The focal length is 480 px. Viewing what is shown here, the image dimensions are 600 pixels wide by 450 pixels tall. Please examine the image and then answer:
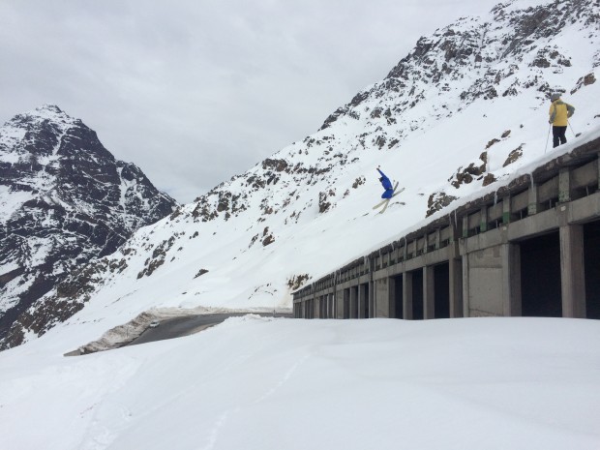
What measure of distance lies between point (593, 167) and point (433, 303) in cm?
601

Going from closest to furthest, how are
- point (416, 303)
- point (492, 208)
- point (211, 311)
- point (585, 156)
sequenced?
point (585, 156) < point (492, 208) < point (416, 303) < point (211, 311)

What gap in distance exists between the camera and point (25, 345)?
46281 millimetres

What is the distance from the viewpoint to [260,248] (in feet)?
252

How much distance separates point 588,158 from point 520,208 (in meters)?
1.59

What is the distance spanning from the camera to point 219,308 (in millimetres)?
49719

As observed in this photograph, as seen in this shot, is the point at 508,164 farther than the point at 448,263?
Yes

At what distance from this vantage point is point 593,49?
78.1m

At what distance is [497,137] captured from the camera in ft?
179

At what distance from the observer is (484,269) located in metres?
9.16

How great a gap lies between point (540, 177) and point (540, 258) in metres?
2.78

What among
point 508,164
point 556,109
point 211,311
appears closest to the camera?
point 556,109

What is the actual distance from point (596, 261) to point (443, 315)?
548 centimetres

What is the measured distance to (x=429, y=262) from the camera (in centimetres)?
1185

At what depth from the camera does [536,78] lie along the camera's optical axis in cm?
7306

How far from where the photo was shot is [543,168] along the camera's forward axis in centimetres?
726

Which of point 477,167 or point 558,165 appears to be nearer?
point 558,165

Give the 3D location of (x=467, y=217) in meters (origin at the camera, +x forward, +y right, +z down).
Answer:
(10.02, 3.48, -0.16)

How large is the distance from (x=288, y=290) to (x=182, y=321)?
14509 mm

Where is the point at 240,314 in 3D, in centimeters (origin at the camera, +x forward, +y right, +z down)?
(4419, -544, 814)

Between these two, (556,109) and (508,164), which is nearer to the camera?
(556,109)

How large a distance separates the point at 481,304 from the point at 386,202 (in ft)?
139

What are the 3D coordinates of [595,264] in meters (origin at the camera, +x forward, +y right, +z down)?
(8.71, 5.33, 0.71)
